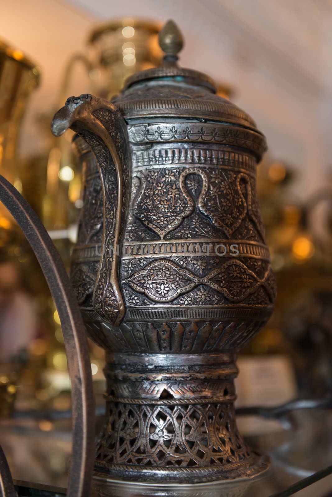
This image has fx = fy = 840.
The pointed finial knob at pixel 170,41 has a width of 1.8 cm.
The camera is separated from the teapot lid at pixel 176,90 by 57.6 cm.
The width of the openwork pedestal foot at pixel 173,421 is 11.3 cm.
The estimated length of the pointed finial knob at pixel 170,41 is 3.1 cm.
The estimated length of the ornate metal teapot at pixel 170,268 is 29.9 cm.
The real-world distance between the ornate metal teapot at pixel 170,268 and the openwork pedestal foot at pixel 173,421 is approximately 10.3 cm.
